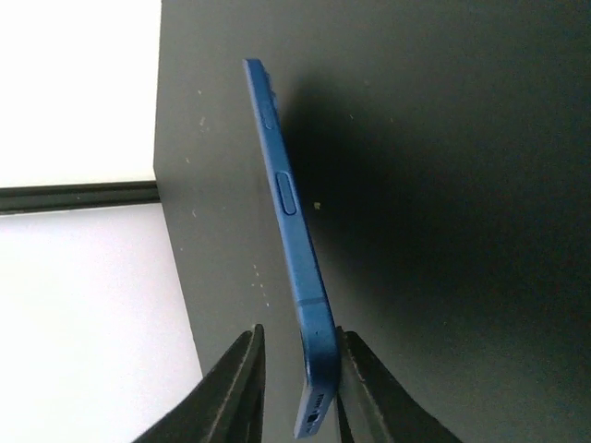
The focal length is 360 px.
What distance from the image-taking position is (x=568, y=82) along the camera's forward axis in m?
0.07

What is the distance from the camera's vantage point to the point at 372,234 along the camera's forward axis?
0.13 meters

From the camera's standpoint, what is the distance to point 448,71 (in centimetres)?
9.7

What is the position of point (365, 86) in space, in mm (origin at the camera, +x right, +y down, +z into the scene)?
(24, -48, 126)

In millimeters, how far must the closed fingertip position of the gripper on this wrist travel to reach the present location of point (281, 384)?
147

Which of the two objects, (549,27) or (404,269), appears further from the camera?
(404,269)

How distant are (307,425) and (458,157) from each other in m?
0.09

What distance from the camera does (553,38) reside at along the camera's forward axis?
0.07m

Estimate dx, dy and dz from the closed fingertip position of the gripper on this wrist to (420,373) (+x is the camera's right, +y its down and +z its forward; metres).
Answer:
(0.040, 0.016, 0.023)

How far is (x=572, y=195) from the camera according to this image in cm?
7.4

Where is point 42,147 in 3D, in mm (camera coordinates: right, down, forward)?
(-357, -108, 503)

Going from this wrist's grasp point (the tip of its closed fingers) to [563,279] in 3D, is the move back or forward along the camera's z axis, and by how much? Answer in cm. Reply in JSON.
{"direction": "back", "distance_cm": 1.8}

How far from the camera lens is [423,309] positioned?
11.5 cm

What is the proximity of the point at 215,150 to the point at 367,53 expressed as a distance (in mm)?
188

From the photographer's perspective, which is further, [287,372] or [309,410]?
[287,372]

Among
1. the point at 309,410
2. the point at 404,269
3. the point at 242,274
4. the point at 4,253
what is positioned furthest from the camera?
the point at 4,253

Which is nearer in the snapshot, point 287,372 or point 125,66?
point 287,372

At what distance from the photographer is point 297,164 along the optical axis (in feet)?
0.57

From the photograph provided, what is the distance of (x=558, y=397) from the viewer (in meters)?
0.08

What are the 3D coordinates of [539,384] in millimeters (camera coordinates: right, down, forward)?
(57, 38, 85)

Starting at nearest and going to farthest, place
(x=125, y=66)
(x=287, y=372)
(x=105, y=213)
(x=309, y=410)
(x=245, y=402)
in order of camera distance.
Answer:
1. (x=245, y=402)
2. (x=309, y=410)
3. (x=287, y=372)
4. (x=125, y=66)
5. (x=105, y=213)

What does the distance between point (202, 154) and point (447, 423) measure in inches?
10.93

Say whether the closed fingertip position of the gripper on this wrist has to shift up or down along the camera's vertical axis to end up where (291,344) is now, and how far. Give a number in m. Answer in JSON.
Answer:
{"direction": "down", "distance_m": 0.035}

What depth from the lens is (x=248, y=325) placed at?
0.27m

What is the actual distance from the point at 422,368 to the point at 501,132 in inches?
3.01

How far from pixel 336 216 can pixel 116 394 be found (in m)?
0.44

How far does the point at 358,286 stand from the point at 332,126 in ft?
0.21
